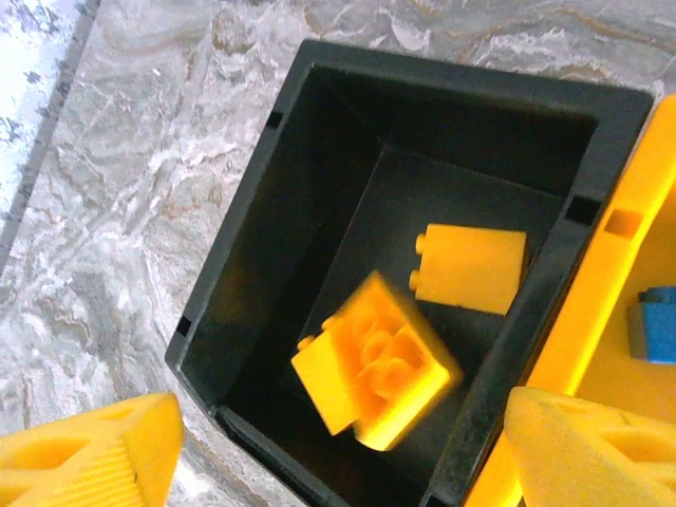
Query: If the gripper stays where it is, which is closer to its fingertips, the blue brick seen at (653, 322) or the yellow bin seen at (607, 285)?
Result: The yellow bin.
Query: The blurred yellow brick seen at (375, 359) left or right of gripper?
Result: Right.
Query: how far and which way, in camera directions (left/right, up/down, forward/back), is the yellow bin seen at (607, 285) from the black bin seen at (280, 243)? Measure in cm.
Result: Right by 9.3 centimetres, down by 1.3 centimetres and back by 8.5 centimetres.
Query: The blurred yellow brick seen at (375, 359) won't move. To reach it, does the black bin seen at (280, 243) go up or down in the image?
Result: Down.
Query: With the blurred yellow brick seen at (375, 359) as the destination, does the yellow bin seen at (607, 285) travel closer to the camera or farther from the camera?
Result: Farther.
